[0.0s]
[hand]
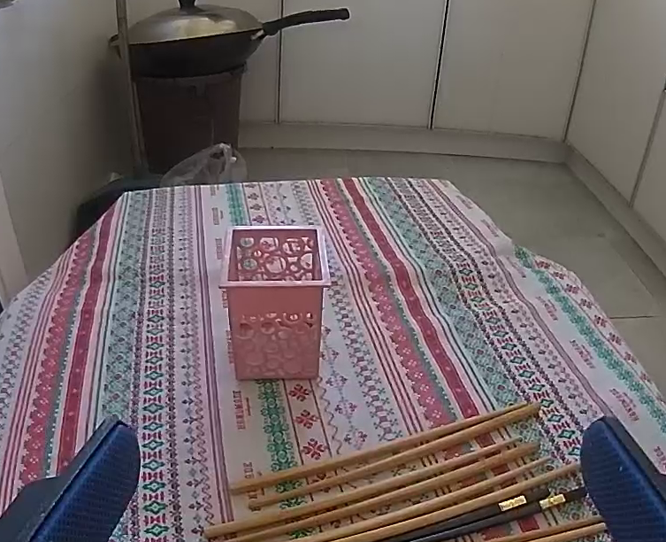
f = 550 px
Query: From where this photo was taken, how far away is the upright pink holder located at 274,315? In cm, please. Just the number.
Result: 39.3
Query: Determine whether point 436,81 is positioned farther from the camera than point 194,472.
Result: yes
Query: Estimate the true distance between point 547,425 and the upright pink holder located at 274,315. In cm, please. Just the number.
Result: 23.0
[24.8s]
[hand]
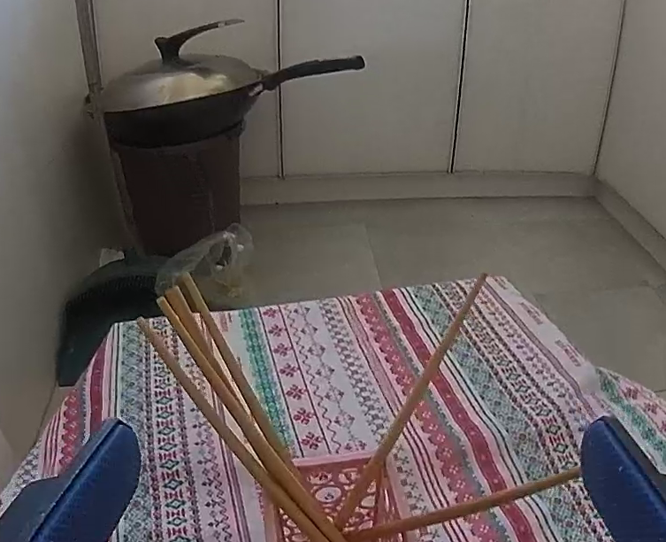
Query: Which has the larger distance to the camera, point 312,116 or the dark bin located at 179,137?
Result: point 312,116
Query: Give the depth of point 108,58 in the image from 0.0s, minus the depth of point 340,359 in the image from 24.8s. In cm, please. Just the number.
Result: 62.9
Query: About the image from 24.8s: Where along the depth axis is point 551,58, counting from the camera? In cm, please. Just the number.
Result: 112.7
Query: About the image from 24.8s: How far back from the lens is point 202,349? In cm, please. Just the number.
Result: 26.7
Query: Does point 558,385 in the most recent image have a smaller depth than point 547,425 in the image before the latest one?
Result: no
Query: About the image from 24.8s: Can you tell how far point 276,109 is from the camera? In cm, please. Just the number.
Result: 115.0
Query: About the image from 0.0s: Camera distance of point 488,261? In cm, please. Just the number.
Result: 57.6
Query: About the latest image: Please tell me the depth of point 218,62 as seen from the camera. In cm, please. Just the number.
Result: 91.5
